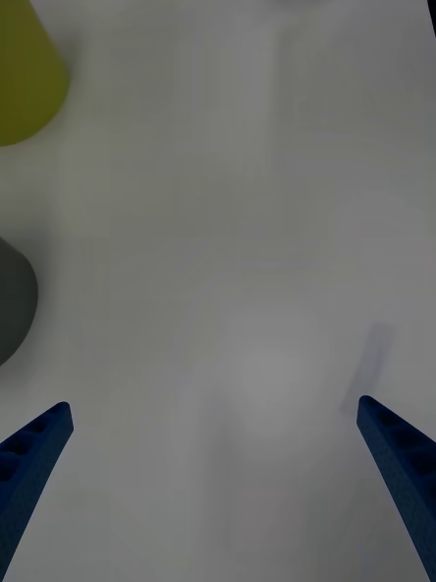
> How far is the spot at (362, 474) from where the picture was taken? [cm]
30.0 cm.
> Tell me how far into the scene the green bin seen at (13, 74) sits, measured from the camera. [cm]
Looks like 43.5 cm.
> Tell me the distance from the viewpoint to the spot at (31, 550). [cm]
33.2 cm, roughly.
> Where along the depth axis is the spot at (189, 232), counting from the camera? [cm]
Approximately 41.2 cm.
> Let me know the depth of the spot at (72, 41). [cm]
Looks like 54.4 cm.
